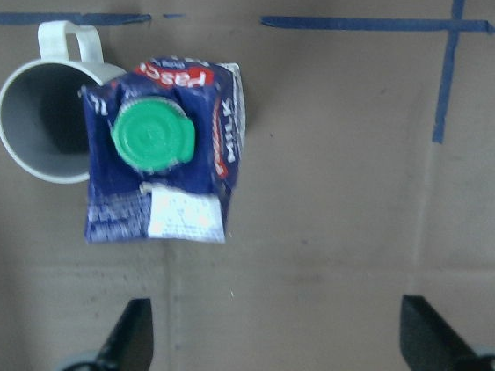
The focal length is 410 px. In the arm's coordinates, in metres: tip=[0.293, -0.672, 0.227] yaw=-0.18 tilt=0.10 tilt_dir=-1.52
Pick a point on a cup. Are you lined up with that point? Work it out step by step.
Cup: pixel (40, 111)
Spot straight below the gripper: (253, 177)
Gap right in the picture ~ -0.163 m
Gap up in the picture ~ 0.068 m
Picture right, in the arm's axes = (cos(yaw), sin(yaw)) = (cos(-0.18), sin(-0.18)) = (0.984, -0.179)
Picture up, in the arm's axes = (-sin(yaw), cos(yaw)) = (0.179, 0.984)
Move = gap right * picture right + gap up * picture up = -0.163 * (0.984, -0.179) + 0.068 * (0.179, 0.984) = (-0.148, 0.096) m
New position = tip + move = (0.293, -0.672) + (-0.148, 0.096) = (0.145, -0.576) m
Distance to move = sqrt((-0.148)**2 + 0.096**2) = 0.176 m
Lined up (within 0.02 m)? 0.176 >= 0.02, so no
